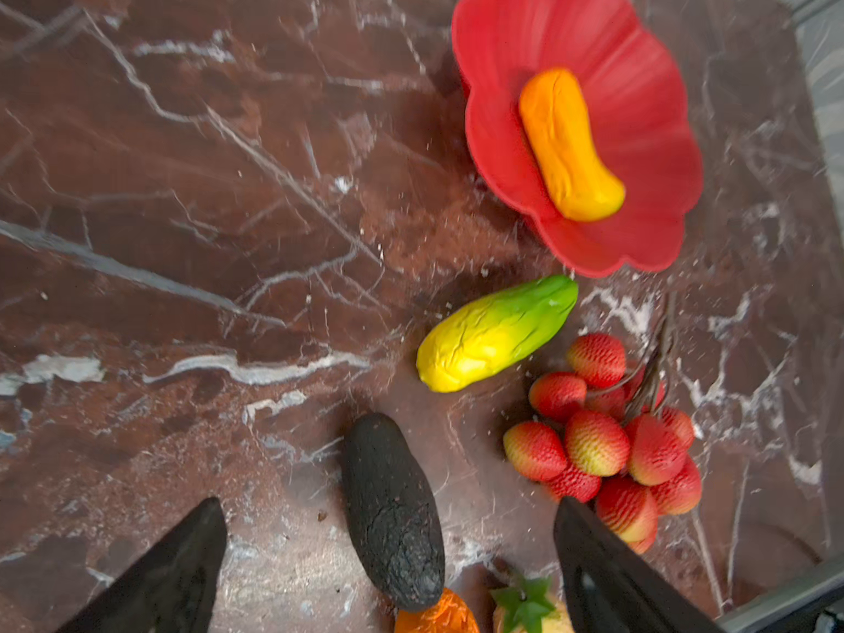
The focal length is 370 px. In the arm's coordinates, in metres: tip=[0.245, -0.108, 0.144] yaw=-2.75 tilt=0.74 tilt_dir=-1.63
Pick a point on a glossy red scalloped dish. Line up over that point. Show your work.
Glossy red scalloped dish: at (528, 27)
Spot straight below the gripper: (298, 442)
Gap right in the picture ~ 0.176 m
Gap up in the picture ~ 0.310 m
Picture right, in the arm's axes = (cos(yaw), sin(yaw)) = (cos(-2.75), sin(-2.75)) = (-0.924, -0.382)
Picture up, in the arm's axes = (-sin(yaw), cos(yaw)) = (0.382, -0.924)
Move = gap right * picture right + gap up * picture up = 0.176 * (-0.924, -0.382) + 0.310 * (0.382, -0.924) = (-0.044, -0.354) m
New position = tip + move = (0.245, -0.108) + (-0.044, -0.354) = (0.201, -0.462) m
Length of the move = sqrt((-0.044)**2 + (-0.354)**2) = 0.357 m
Lined up before the move (within 0.02 m)? 0.357 >= 0.02, so no
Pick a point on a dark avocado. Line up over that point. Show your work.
Dark avocado: at (392, 513)
Spot straight below the gripper: (298, 442)
Gap right in the picture ~ 0.041 m
Gap up in the picture ~ -0.028 m
Picture right, in the arm's axes = (cos(yaw), sin(yaw)) = (cos(-2.75), sin(-2.75)) = (-0.924, -0.382)
Picture up, in the arm's axes = (-sin(yaw), cos(yaw)) = (0.382, -0.924)
Move = gap right * picture right + gap up * picture up = 0.041 * (-0.924, -0.382) + (-0.028) * (0.382, -0.924) = (-0.049, 0.010) m
New position = tip + move = (0.245, -0.108) + (-0.049, 0.010) = (0.196, -0.098) m
Length of the move = sqrt((-0.049)**2 + 0.010**2) = 0.050 m
Lined up before the move (within 0.02 m)? 0.050 >= 0.02, so no
